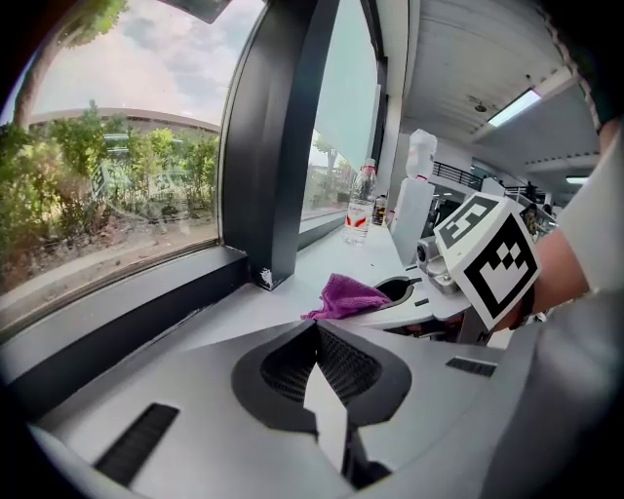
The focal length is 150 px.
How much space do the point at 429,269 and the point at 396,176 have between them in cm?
266.7

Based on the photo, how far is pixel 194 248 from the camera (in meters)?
0.205

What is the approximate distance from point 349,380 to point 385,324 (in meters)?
0.060

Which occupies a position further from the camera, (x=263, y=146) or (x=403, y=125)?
(x=403, y=125)

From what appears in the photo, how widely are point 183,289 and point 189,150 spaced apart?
0.198 m

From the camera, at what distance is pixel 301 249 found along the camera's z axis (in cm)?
41.3

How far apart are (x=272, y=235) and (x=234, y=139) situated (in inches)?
6.25

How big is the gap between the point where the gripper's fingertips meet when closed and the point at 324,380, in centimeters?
7.9

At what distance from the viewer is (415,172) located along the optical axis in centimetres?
110.0

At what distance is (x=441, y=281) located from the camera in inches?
3.65

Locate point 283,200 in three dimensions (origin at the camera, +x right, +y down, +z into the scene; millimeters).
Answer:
(-39, -64, 189)

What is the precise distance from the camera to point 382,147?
2.025m

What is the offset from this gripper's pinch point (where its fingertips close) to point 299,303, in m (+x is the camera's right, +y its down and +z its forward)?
(-0.028, 0.031, 0.107)

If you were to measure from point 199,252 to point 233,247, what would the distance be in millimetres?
57

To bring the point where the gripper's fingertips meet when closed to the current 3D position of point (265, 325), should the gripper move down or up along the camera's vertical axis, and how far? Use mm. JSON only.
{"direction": "down", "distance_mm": 44}

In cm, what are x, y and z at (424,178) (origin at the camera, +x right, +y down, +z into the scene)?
(102.5, -64.1, 108.7)

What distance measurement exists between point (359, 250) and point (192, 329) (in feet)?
1.520

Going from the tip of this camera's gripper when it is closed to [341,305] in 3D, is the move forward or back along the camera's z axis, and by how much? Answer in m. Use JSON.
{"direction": "forward", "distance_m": 0.038}

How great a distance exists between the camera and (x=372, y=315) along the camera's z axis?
0.412 ft

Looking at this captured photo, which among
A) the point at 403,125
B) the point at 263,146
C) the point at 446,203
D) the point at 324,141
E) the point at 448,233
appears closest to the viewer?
the point at 448,233

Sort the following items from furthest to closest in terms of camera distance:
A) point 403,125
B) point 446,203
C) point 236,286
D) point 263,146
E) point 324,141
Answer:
point 446,203
point 403,125
point 324,141
point 236,286
point 263,146

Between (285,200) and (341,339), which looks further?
(285,200)

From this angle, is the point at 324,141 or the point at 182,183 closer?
the point at 182,183

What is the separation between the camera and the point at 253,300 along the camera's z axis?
0.202 metres

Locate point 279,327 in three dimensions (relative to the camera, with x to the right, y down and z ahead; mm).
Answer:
(-22, 51, 87)

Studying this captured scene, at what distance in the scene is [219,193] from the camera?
214mm

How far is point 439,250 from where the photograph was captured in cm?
11.2
